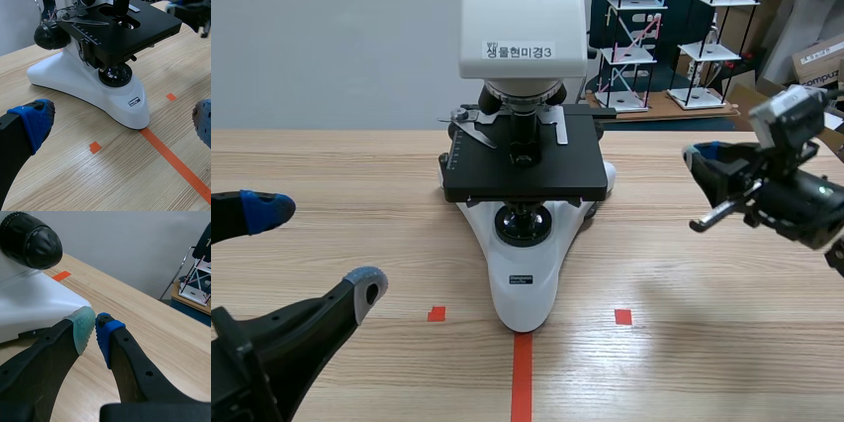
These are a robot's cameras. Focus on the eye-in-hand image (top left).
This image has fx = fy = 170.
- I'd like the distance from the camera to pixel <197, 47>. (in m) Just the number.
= 0.530
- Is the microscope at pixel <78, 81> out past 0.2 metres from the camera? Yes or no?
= yes
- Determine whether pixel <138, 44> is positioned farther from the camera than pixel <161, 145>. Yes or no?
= no
